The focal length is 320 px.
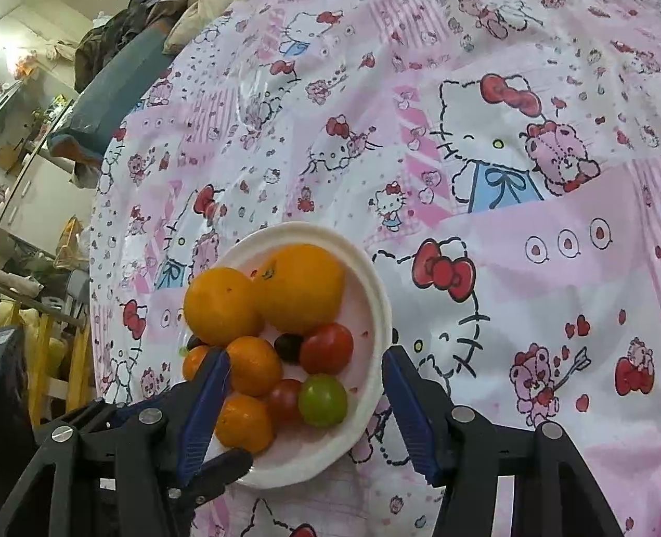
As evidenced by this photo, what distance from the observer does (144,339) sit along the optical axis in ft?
0.977

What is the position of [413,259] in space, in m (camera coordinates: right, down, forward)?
(0.052, -0.006, 0.198)

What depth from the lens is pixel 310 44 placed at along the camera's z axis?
0.364 meters

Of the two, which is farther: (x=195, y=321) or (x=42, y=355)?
(x=42, y=355)

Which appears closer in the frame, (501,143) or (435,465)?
(435,465)

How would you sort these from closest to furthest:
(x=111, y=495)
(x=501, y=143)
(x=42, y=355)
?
(x=111, y=495) → (x=501, y=143) → (x=42, y=355)

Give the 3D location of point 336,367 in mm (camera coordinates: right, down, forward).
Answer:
(4, 61, 193)

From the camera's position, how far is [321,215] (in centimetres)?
25.7

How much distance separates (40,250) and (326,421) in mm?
2505

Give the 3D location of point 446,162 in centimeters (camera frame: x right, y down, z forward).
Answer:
(8.5, -7.6, 21.3)

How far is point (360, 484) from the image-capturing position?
0.157m

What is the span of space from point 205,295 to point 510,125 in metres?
0.261

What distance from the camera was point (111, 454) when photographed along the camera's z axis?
57 mm

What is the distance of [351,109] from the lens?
10.78 inches

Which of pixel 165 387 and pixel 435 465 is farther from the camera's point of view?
pixel 165 387

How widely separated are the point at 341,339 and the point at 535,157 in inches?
6.94

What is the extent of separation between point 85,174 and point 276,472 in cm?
87.5

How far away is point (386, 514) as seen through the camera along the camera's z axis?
0.451ft

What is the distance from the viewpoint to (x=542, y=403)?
0.136 metres

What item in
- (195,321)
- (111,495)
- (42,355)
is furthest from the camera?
(42,355)

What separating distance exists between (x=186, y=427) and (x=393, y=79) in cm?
32.4

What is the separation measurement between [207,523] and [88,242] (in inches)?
78.54

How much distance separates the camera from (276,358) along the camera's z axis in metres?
0.212
